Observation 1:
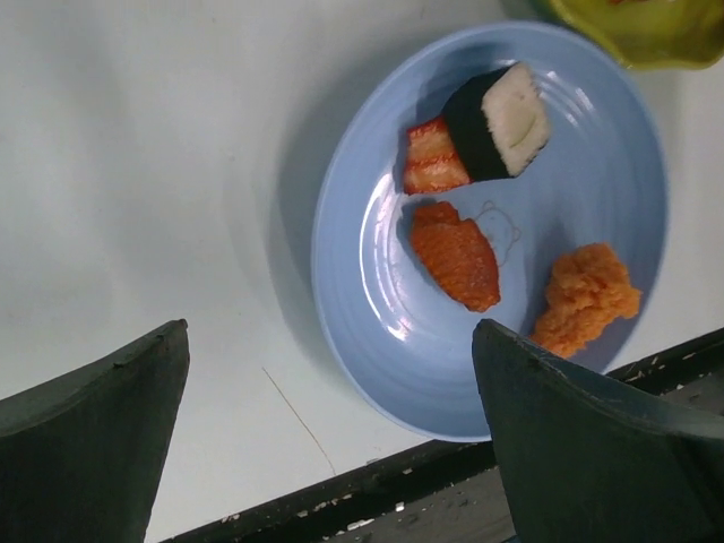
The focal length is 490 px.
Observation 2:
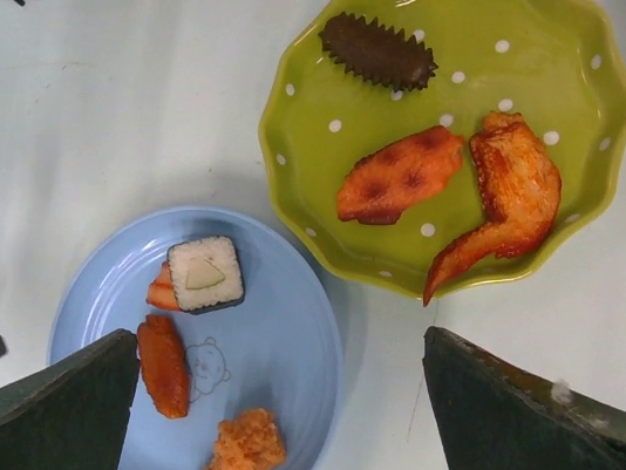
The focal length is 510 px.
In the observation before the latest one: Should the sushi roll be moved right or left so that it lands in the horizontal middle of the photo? Left.
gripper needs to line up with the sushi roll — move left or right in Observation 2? Left.
